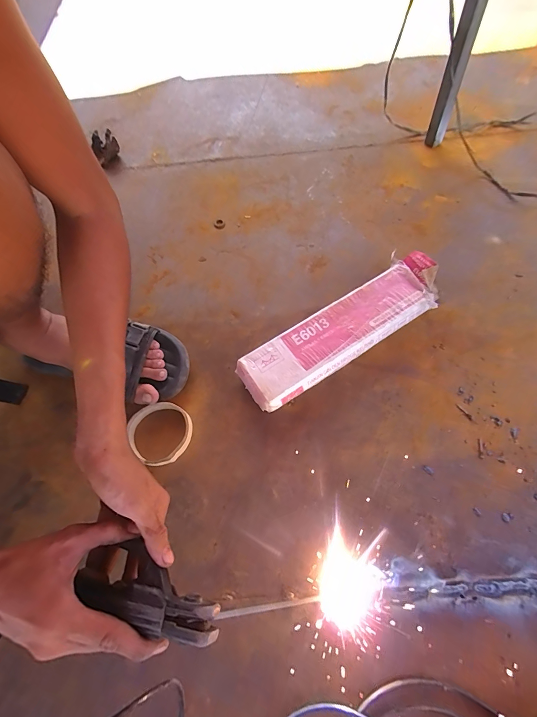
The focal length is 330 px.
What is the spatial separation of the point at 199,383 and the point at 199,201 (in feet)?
1.271

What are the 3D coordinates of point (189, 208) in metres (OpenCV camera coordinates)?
(-0.158, -0.299, 0.651)

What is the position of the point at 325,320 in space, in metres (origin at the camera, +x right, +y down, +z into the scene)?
(0.085, -0.058, 0.488)

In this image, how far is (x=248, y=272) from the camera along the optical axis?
576mm

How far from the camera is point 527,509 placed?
0.403 meters

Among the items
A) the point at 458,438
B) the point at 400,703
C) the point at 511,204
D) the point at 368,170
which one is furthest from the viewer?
the point at 368,170

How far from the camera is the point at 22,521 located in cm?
42.9

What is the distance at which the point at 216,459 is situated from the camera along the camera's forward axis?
1.477 feet

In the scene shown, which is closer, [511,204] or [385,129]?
[511,204]

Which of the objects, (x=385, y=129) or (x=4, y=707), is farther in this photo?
(x=385, y=129)

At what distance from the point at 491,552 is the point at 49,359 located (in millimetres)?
607

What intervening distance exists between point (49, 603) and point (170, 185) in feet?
2.284

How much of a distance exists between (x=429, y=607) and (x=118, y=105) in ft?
3.774

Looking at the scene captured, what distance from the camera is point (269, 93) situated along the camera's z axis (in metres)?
0.793

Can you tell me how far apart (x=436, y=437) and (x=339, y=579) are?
219mm

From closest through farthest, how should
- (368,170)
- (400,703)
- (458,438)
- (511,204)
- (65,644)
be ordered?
(65,644)
(400,703)
(458,438)
(511,204)
(368,170)

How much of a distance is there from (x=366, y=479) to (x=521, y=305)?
38.4 cm

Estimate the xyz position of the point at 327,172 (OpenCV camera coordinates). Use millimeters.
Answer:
(123, -384, 673)

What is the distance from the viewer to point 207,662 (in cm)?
35.8

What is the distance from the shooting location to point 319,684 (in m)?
0.338

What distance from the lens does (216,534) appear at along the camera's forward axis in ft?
1.347

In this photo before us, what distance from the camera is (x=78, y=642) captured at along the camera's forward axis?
0.251 metres

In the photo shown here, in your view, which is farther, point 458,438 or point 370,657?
point 458,438
